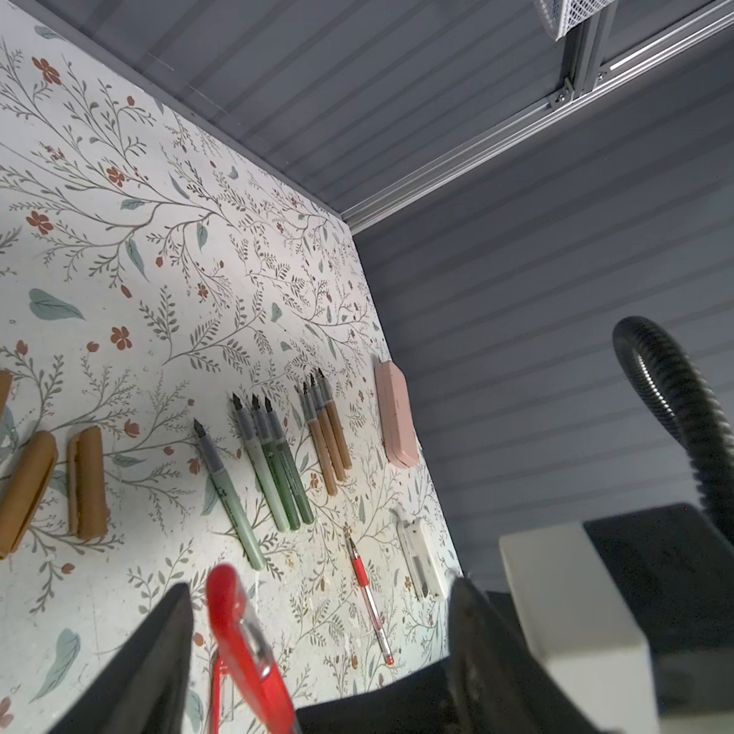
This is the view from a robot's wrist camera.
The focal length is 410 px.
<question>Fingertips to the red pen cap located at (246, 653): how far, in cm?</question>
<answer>approximately 2.3 centimetres</answer>
